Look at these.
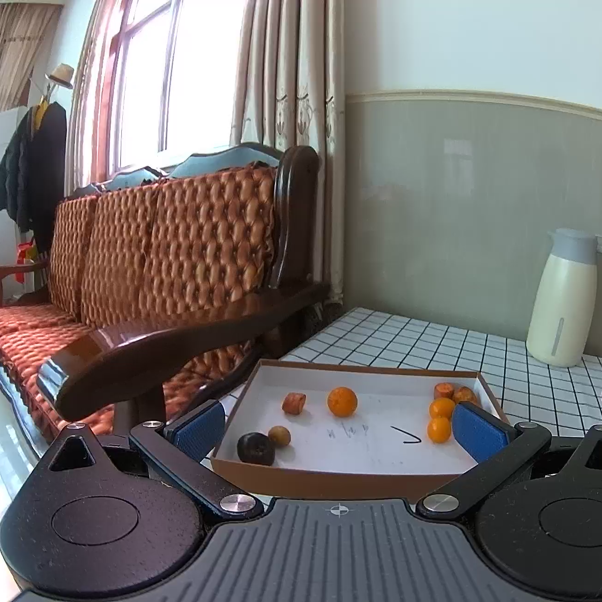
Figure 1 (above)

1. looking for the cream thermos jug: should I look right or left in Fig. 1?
right
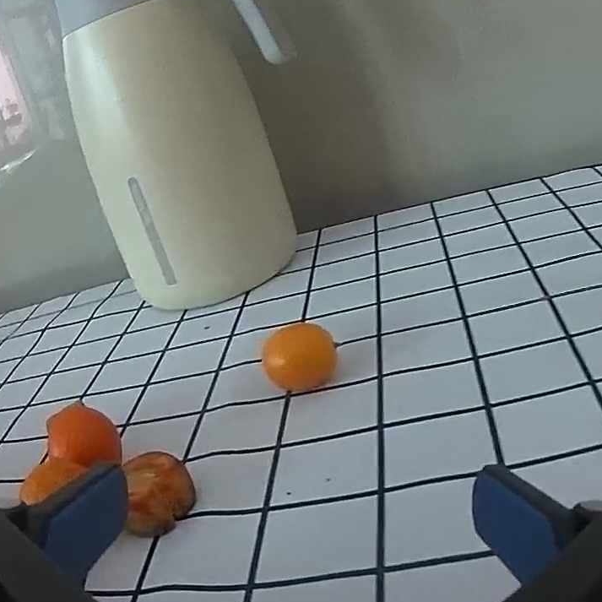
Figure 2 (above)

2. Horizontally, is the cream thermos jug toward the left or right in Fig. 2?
left
